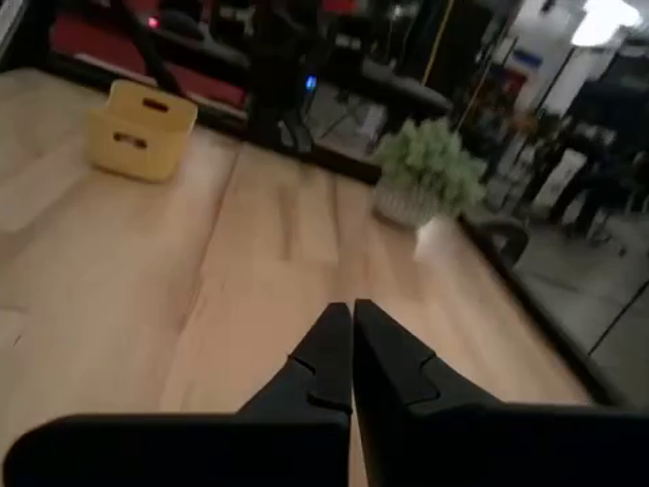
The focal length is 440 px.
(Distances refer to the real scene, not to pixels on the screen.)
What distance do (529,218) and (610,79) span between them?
151.1 cm

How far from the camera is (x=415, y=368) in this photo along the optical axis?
0.232 ft

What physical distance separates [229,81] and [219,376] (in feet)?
2.807

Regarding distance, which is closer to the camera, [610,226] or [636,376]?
[636,376]

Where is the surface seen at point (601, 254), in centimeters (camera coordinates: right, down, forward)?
(277.7, 11.7, 458.1)

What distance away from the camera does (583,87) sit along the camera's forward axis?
14.822ft

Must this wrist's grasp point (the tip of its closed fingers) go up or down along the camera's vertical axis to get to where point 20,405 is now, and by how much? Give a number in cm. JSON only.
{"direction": "down", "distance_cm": 6.1}

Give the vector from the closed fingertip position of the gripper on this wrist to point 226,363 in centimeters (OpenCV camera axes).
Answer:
(-6.9, 6.0, 17.9)

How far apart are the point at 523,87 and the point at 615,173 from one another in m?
1.249

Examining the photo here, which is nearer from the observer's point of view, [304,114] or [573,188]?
[304,114]

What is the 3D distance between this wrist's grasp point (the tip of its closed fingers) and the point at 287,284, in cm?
29.2

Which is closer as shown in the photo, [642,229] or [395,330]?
[395,330]

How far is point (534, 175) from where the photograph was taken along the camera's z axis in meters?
4.733

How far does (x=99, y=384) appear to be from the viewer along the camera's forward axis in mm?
235

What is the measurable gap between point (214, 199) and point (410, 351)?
0.438 m

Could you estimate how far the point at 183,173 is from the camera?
51.2 centimetres

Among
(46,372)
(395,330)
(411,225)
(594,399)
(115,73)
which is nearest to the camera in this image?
(395,330)

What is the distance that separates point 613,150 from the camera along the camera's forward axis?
4.454 metres

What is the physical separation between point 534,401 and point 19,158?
20.54 inches

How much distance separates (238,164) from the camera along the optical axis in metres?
0.610

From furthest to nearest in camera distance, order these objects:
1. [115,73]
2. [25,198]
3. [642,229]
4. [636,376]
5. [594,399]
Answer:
[642,229], [636,376], [115,73], [594,399], [25,198]

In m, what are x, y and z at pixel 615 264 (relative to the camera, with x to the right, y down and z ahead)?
(2.852, 0.207, 4.470)

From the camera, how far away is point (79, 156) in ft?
1.479

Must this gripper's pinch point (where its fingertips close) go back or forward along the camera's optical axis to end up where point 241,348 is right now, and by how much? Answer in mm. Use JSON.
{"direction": "forward", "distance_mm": 195}

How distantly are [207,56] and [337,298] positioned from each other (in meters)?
0.773

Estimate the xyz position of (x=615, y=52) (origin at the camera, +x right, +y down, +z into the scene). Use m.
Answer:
(2.796, -1.842, 4.388)

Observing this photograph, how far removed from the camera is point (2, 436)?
0.193m
